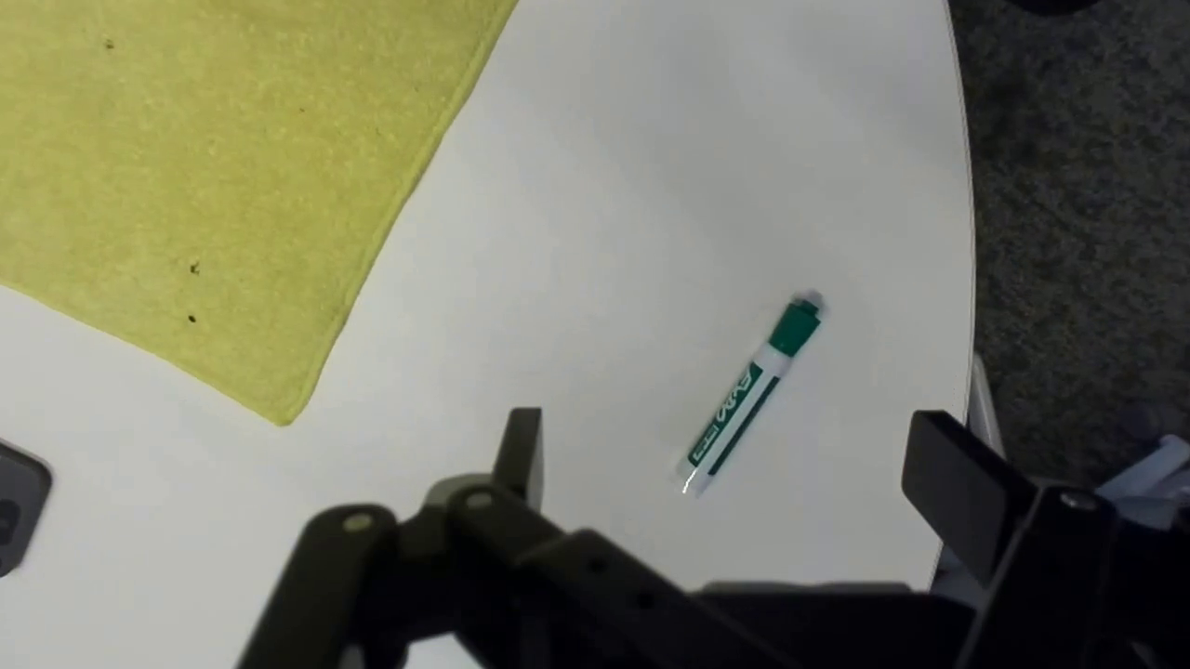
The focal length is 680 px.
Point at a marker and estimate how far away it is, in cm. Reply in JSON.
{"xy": [744, 404], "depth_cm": 35.9}
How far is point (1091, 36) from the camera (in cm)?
99.7
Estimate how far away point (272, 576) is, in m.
0.40
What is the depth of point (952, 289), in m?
0.35
